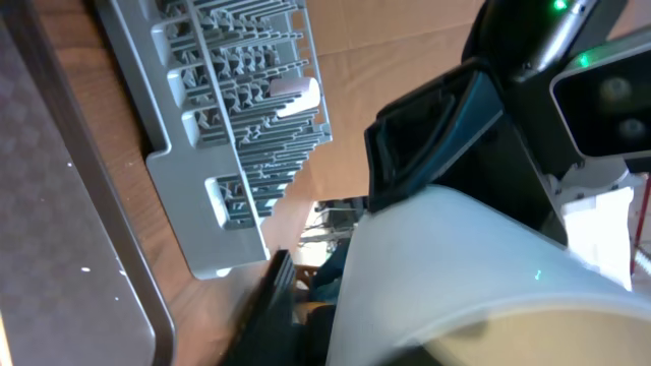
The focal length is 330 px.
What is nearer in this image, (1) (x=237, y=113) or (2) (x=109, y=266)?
(2) (x=109, y=266)

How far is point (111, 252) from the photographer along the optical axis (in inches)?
11.41

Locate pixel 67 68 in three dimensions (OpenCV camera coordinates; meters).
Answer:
(-0.218, -0.097, 0.274)

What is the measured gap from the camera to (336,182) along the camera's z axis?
98.2 centimetres

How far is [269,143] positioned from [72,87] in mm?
320

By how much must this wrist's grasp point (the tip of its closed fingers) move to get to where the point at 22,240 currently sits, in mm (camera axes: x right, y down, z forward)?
(-209, 5, 130)

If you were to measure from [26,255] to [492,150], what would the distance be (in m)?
0.302

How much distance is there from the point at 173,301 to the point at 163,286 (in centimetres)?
2.4

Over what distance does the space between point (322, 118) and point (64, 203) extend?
69.0 centimetres

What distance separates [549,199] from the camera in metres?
0.157

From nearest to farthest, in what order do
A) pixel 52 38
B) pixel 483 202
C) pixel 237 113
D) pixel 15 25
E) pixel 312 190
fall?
pixel 483 202 < pixel 15 25 < pixel 52 38 < pixel 237 113 < pixel 312 190

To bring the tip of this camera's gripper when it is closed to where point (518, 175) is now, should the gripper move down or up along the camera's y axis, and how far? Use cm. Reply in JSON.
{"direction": "up", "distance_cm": 3.8}

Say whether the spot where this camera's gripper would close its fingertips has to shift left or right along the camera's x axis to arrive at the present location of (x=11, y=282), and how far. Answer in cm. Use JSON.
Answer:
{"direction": "left", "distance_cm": 20.8}

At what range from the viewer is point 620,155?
0.138 meters

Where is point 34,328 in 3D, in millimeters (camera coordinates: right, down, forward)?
(-202, 100, 225)

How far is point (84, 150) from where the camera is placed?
0.276m

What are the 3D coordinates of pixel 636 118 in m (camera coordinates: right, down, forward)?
(0.123, -0.026, 0.130)

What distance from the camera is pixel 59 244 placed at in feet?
0.812

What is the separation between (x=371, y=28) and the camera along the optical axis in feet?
2.601

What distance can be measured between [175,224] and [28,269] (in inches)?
5.92

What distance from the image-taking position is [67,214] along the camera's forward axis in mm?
256

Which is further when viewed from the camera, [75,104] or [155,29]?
[155,29]

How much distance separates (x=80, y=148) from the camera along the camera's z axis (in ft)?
0.894

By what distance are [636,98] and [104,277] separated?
14.40 inches

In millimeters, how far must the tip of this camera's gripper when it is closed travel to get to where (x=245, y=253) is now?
301

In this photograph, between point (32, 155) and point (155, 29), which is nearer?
point (32, 155)

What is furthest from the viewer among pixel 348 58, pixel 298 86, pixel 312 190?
pixel 312 190
